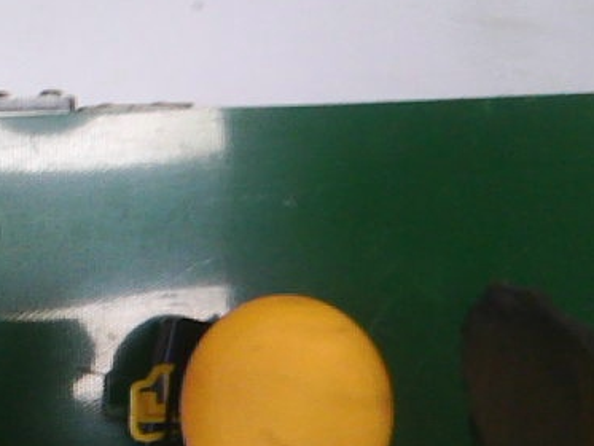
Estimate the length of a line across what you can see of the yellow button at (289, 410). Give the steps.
Physical span ~ 4.1 cm
Endpoints: (180, 410), (392, 410)
Apparent span = 392 - 180 = 212 px
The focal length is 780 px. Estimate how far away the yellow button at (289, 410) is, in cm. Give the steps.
Distance from the camera = focal length * physical span / apparent span = 780 * 4.1 / 212 = 15.1 cm
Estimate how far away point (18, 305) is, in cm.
20.1
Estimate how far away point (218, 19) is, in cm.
30.4
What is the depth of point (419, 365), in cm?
21.6
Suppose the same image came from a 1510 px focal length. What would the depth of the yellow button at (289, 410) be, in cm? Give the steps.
Distance from the camera = focal length * physical span / apparent span = 1510 * 4.1 / 212 = 29.2 cm
